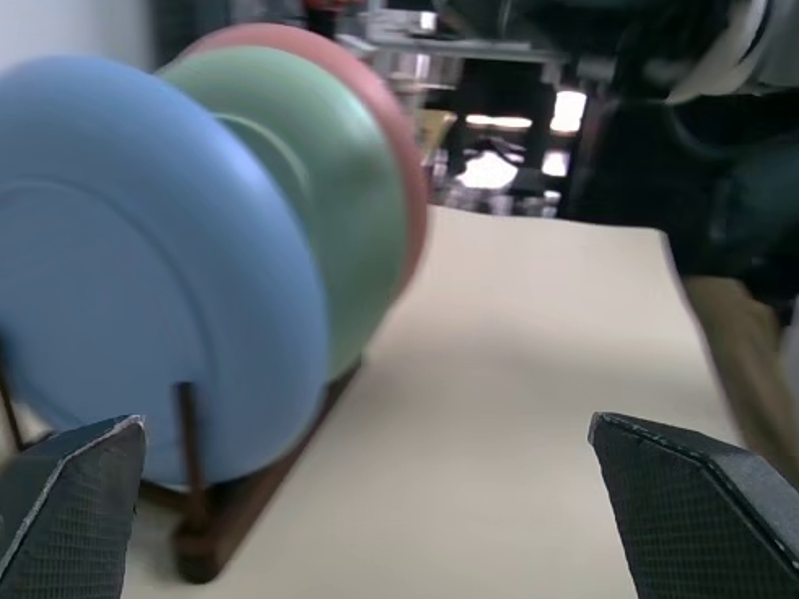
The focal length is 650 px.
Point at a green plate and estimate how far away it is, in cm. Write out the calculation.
Position in the image: (311, 132)
Endpoints: (240, 48), (387, 308)
Size in the image = sqrt((387 - 240)^2 + (308 - 48)^2) = 299 px
Real size ≈ 14.7 cm
Depth = focal length * real size / size in the image = 650 * 14.7 / 299 = 32.0 cm
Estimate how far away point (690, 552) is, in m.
0.077
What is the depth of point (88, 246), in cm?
23.6
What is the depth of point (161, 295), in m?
0.235
